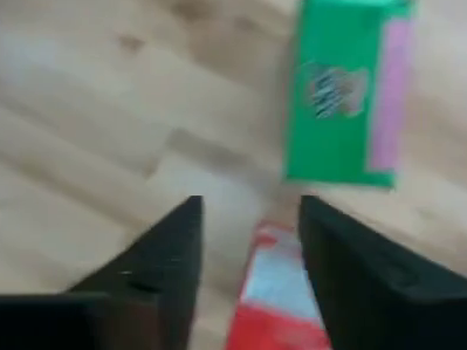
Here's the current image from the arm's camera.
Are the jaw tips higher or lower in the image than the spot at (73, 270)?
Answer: higher
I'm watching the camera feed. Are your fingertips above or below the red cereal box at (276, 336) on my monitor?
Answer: above
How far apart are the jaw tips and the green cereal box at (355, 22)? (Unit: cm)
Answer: 13.2cm
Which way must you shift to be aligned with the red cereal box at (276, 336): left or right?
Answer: right
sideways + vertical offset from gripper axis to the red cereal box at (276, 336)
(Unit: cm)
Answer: right by 1.1cm / down by 7.1cm
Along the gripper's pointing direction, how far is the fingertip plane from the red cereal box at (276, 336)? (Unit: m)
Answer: 0.023m
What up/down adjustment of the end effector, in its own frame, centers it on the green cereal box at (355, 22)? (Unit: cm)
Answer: up by 4.8cm
